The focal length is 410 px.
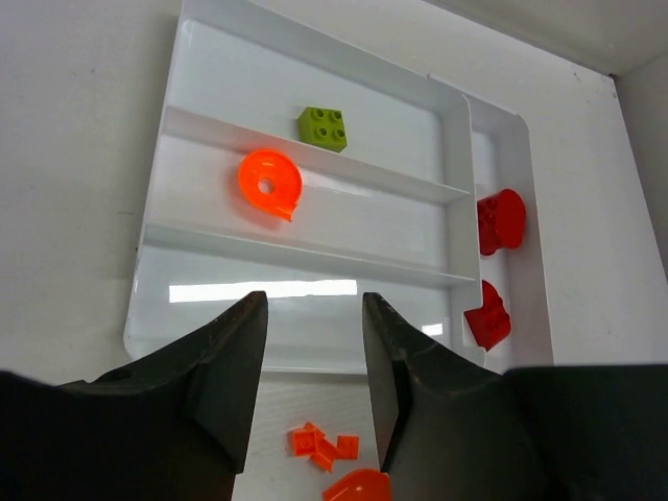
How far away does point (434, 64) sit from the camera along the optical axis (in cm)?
43.9

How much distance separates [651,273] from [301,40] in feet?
1.86

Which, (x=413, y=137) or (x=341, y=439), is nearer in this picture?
(x=341, y=439)

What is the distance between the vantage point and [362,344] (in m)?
0.32

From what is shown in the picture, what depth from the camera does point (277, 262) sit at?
295 millimetres

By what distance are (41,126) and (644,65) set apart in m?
0.82

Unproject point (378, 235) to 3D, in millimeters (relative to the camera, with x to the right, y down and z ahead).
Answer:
(36, -18, 347)

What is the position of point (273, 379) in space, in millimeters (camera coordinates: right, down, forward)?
(-43, 85, 281)

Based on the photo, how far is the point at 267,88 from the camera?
32.9cm

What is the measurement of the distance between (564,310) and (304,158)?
1.119 feet

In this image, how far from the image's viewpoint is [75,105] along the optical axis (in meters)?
0.26

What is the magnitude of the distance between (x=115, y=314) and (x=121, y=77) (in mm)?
161

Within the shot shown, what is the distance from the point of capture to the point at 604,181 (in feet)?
1.84

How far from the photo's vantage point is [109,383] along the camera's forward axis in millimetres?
67

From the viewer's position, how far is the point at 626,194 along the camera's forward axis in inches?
22.95

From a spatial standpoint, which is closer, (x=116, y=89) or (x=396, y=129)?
(x=116, y=89)
